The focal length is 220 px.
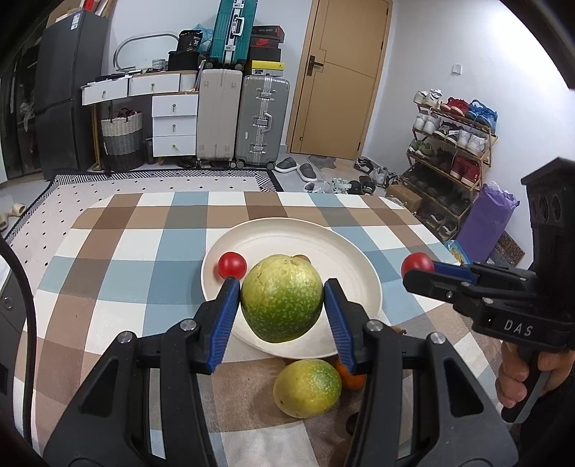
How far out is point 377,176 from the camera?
7.577 ft

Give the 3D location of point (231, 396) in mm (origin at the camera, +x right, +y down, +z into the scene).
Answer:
(-45, 155, 152)

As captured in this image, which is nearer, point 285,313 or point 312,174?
point 285,313

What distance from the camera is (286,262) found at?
125 mm

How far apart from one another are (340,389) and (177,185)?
68.14 inches

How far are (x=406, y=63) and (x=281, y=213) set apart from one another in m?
3.029

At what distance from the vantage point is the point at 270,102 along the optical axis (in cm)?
165.2

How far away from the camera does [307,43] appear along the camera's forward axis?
1.875 m

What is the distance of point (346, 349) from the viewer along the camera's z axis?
71 mm

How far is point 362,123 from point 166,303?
10.647 ft

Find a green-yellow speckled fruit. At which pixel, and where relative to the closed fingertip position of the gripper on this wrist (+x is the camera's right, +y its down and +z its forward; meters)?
(282, 298), offset (0.001, 0.004, -0.018)

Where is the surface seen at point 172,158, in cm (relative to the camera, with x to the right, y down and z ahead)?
(-102.5, -62.9, 182.7)

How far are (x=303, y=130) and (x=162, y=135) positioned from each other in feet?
5.557

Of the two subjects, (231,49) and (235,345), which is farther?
(231,49)

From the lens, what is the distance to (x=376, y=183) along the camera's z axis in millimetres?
2312

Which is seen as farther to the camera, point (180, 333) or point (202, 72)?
point (202, 72)

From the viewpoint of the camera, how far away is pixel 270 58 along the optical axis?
1500 millimetres

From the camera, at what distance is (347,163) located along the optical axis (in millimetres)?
2832

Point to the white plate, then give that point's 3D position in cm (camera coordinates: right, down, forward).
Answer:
(344, 251), at (9.6, 3.9, 32.4)
